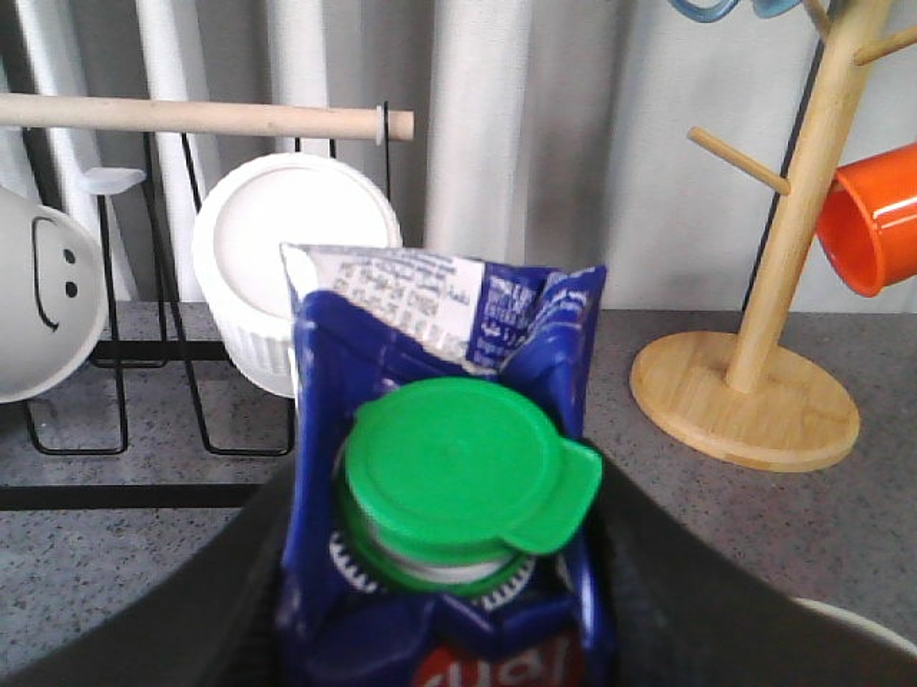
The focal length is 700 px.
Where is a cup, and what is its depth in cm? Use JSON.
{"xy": [867, 221], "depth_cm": 34.7}
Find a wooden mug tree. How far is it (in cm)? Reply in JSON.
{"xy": [747, 401], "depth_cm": 41.6}
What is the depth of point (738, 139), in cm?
46.6
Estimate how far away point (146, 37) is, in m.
0.420
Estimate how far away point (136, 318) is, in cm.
47.9
